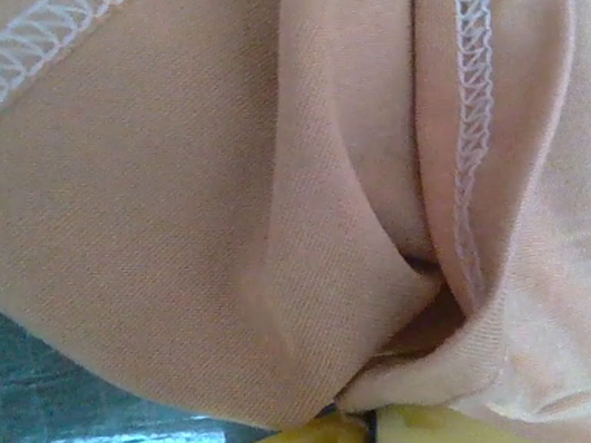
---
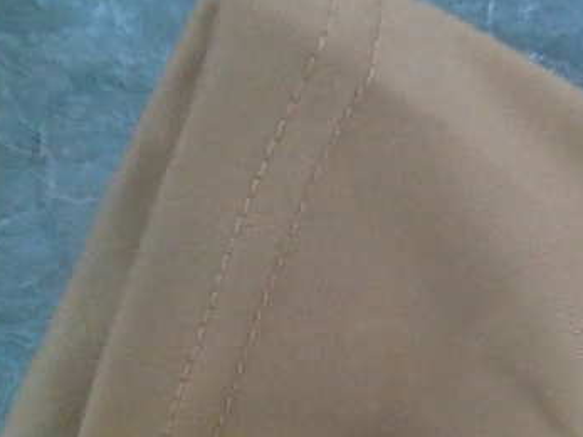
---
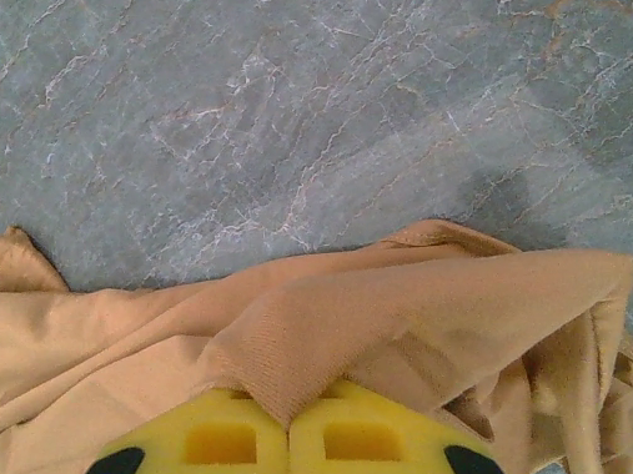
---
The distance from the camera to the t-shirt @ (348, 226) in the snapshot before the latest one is 8.4 cm.
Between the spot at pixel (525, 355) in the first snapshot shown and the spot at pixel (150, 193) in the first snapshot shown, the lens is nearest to the spot at pixel (150, 193) in the first snapshot shown.
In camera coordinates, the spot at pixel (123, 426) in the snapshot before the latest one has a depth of 8.3 cm.
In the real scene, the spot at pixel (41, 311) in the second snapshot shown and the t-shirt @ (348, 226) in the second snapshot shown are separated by 4.7 cm, point to point.
